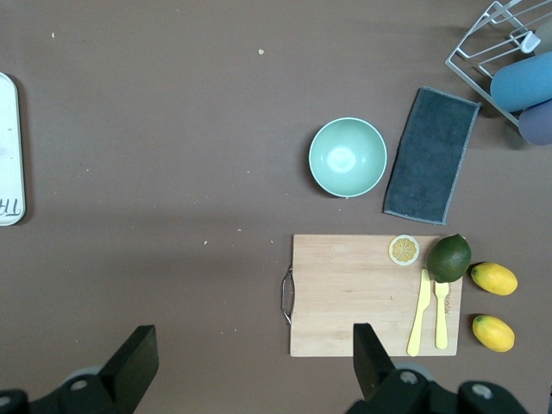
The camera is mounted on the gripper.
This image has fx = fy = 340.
[request] Compute the depth of the cutting board at [361, 292] in camera coordinates.
[reply] 62.8 centimetres
[request] Next, the distance between the surface at [182, 215] and the cutting board at [361, 292].
[reply] 36.4 centimetres
[request] Give me the range from the camera to the surface at [113, 341].
[reply] 62.5 centimetres
[request] please estimate depth for the surface at [299, 278]
[reply] 62.0 centimetres
